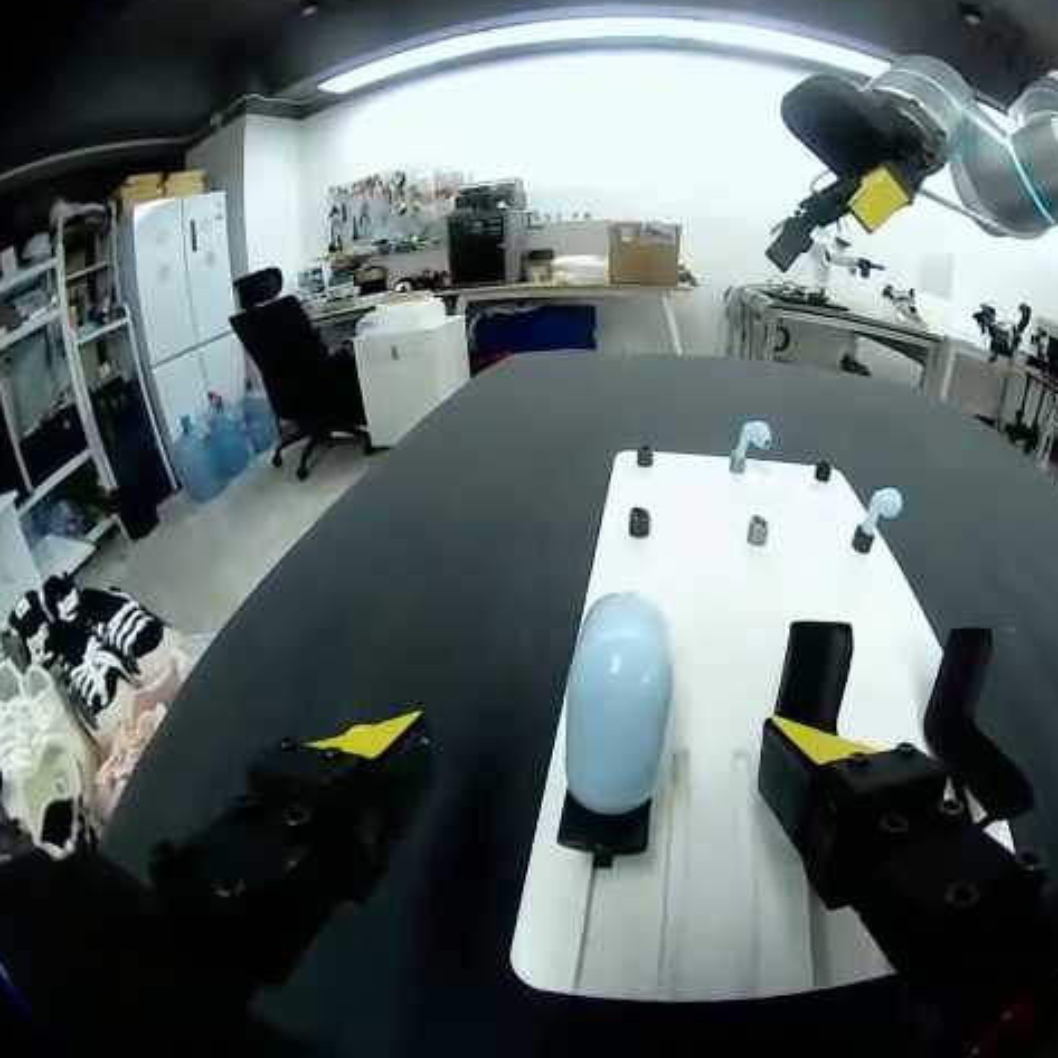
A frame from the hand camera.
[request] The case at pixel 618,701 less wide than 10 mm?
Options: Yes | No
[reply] No
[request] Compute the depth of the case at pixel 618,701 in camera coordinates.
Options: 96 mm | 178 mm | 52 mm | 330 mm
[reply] 96 mm
